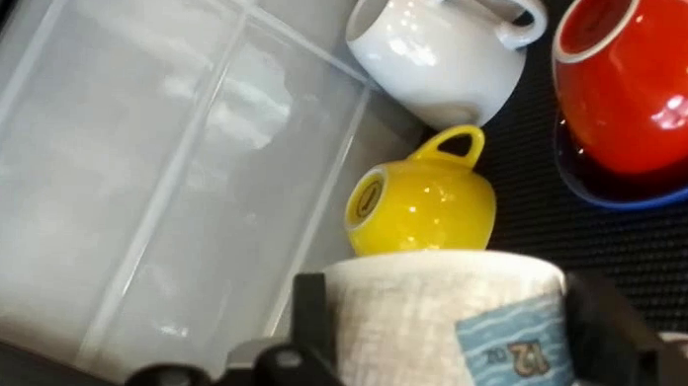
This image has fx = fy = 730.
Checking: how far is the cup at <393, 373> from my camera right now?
approximately 0.145m
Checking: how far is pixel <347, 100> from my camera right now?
approximately 0.525m
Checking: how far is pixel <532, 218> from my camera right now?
approximately 0.395m
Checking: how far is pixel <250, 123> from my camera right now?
approximately 0.491m
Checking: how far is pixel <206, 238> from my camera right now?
approximately 0.467m
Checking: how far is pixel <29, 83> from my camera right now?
approximately 0.429m
